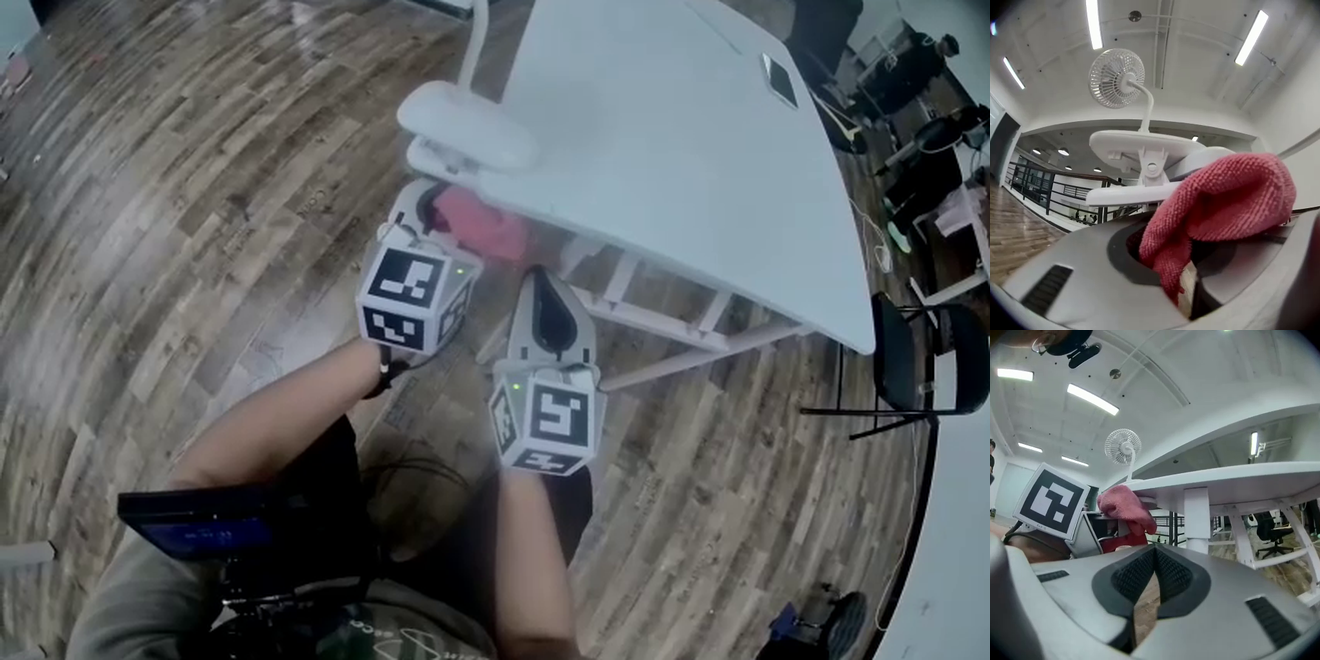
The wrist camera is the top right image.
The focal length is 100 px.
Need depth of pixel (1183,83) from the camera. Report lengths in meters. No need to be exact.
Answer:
~2.00 meters
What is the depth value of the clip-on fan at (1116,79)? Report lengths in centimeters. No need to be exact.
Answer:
~15 centimeters
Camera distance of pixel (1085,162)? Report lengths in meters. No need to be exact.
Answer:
~6.01 meters
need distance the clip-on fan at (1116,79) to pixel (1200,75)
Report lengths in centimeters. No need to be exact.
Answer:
~281 centimeters
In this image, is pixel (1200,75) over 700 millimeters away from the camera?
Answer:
Yes
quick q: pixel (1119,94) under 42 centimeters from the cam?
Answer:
Yes
